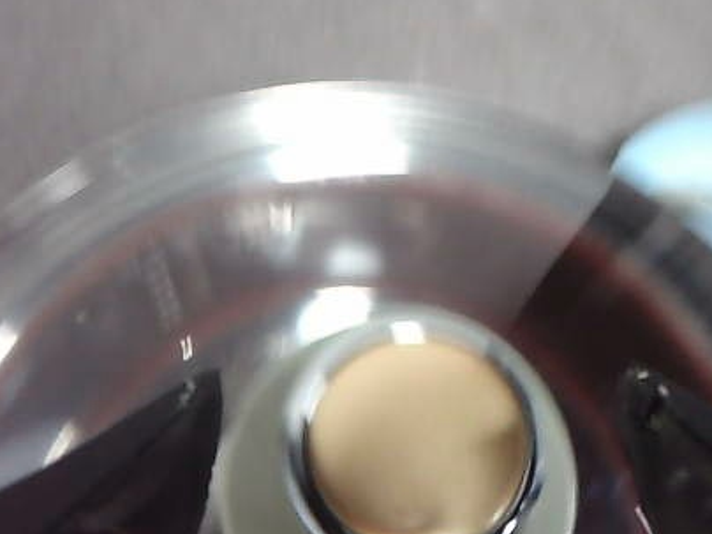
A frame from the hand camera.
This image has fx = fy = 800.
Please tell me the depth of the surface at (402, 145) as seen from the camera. 0.238 m
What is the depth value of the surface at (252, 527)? 0.153 m
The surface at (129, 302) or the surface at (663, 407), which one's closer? the surface at (663, 407)
